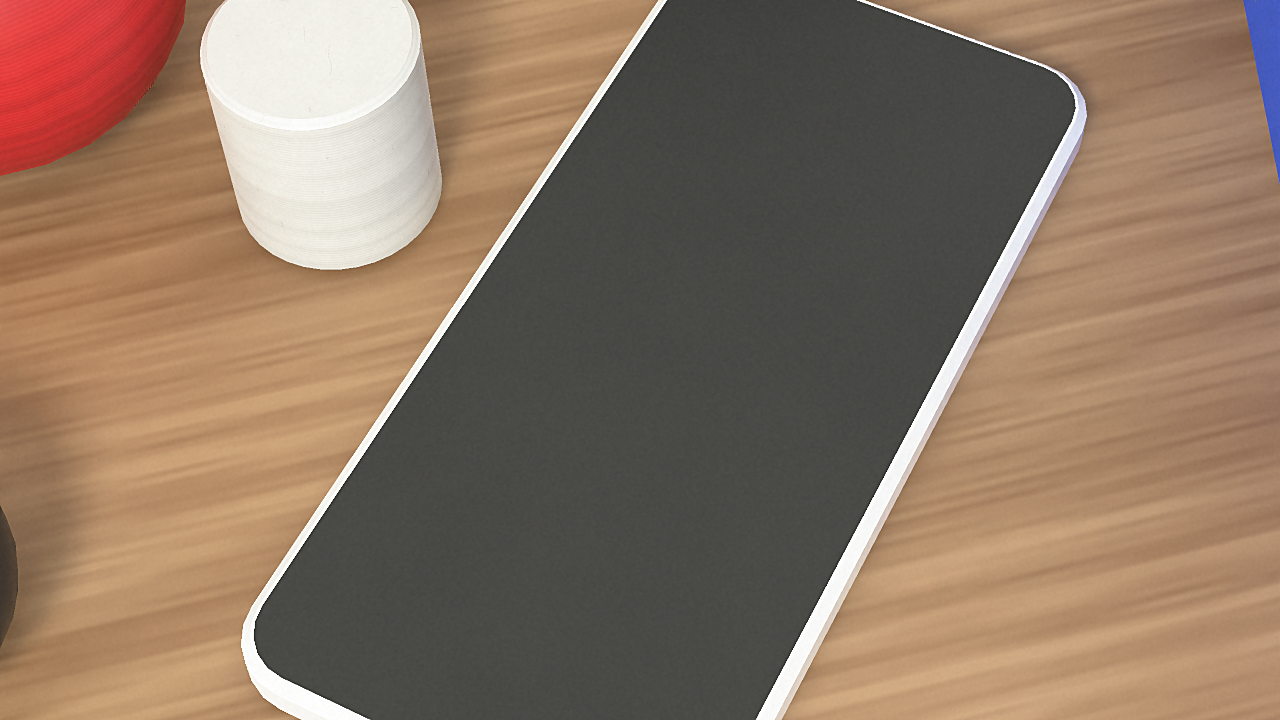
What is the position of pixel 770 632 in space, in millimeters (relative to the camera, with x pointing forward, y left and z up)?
(339, -18, -38)

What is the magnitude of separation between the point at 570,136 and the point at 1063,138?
8.0cm

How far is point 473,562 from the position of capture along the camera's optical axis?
1.135 ft

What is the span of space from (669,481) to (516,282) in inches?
1.70

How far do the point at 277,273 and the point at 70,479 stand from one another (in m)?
0.047

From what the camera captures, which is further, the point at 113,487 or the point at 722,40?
the point at 722,40

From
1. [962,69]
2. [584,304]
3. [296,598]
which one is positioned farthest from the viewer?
[962,69]

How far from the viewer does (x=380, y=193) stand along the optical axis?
1.221ft

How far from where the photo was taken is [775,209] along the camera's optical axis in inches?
14.96

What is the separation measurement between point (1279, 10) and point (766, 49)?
0.083 meters

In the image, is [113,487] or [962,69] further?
[962,69]

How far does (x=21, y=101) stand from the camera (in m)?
0.361

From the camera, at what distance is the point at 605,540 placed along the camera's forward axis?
347mm

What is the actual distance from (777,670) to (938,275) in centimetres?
7.3

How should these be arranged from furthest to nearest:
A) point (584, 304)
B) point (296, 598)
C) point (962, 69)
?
point (962, 69) → point (584, 304) → point (296, 598)

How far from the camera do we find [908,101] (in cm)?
39.2

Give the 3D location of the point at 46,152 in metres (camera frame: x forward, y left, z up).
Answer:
(0.375, 0.093, 0.032)

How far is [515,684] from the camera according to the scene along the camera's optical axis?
335 millimetres

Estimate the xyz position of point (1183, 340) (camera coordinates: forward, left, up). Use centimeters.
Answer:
(37.4, -8.5, 0.3)

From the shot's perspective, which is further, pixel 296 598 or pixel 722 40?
pixel 722 40

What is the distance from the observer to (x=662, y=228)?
37.8cm

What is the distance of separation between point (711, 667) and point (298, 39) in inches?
4.48

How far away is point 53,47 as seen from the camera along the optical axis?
358mm
